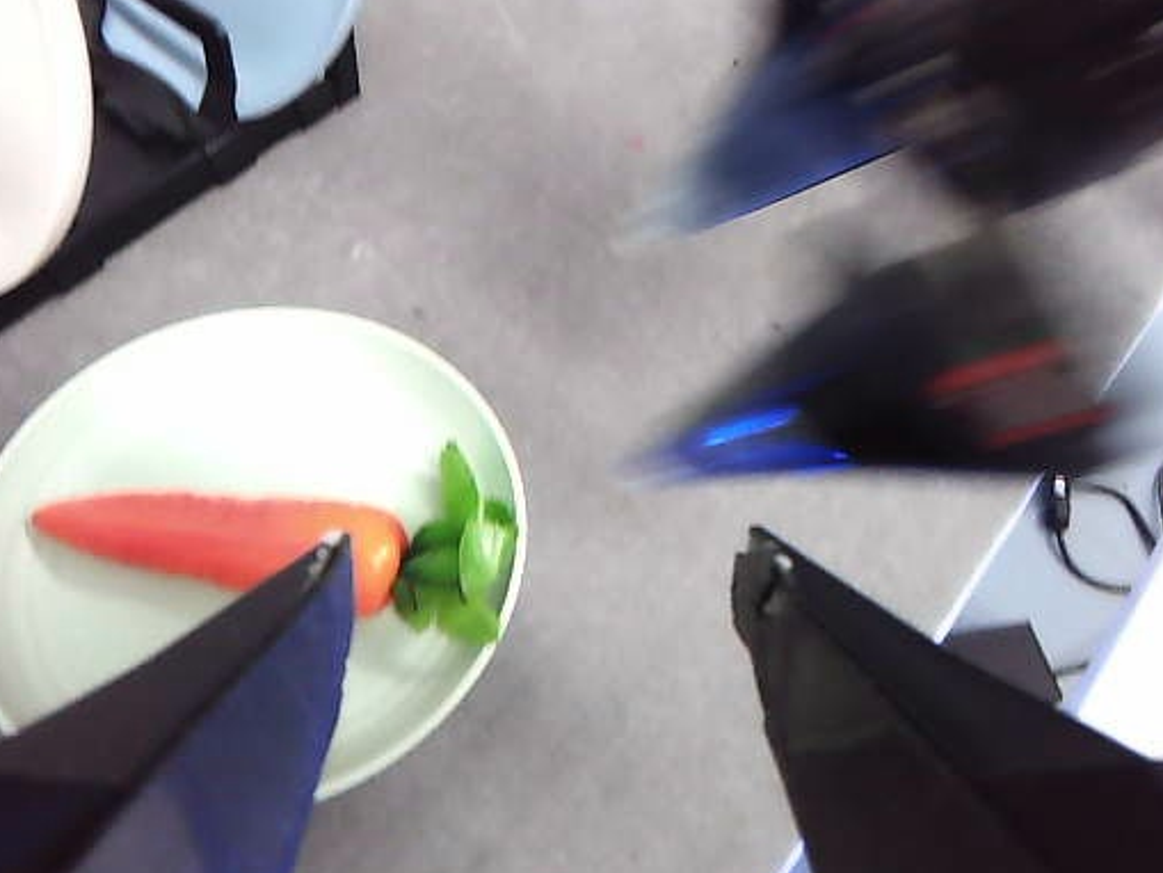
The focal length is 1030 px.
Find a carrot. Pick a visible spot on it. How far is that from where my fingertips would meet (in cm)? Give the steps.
Where the fingertips would meet: pixel (548, 565), depth ≈ 13.3 cm
Carrot: pixel (229, 542), depth ≈ 36.9 cm
Forward = object depth - fingertip depth = 36.9 - 13.3 = 23.6 cm
Right of the fingertips ≈ -11.3 cm
Down from the fingertips ≈ 4.0 cm
Straight-line distance = √(forward² + right² + down²) = √(23.6² + (-11.3)² + 4.0²) = 26.5 cm
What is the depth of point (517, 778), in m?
0.36
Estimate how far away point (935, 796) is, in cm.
8.1
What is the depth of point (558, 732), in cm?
37.4
